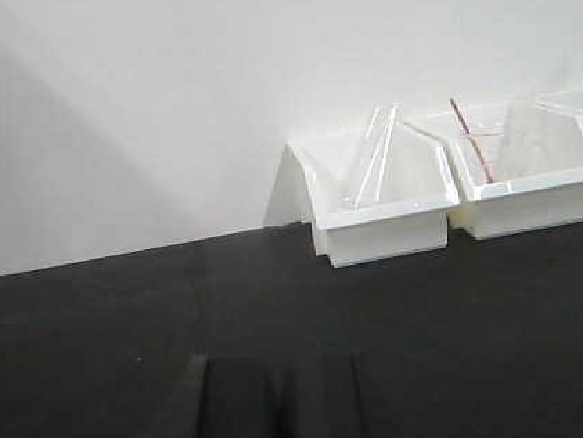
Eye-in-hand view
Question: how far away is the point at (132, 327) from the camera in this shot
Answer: roughly 0.692 m

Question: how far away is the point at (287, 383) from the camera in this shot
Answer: roughly 0.103 m

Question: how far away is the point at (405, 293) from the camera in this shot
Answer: roughly 0.668 m

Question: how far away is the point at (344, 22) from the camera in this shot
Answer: roughly 0.901 m

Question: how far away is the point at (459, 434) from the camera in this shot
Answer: roughly 0.444 m

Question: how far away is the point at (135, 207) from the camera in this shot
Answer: roughly 0.935 m

